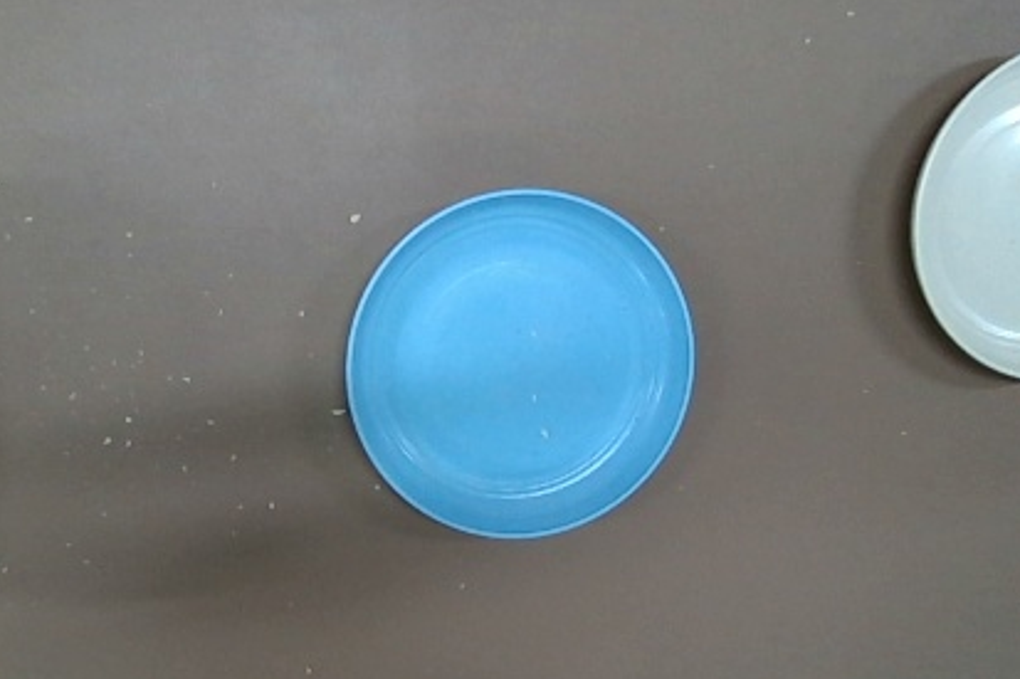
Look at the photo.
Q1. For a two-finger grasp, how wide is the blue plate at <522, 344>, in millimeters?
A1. Probably around 199mm.

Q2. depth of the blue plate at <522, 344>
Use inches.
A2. Somewhere near 21.8in.

